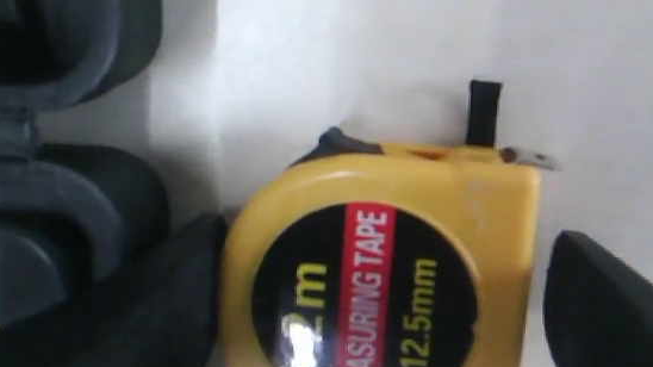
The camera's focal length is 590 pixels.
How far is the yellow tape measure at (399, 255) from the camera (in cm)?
10.5
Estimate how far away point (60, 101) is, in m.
0.10
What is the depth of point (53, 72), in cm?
11.3
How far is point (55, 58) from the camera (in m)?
0.12
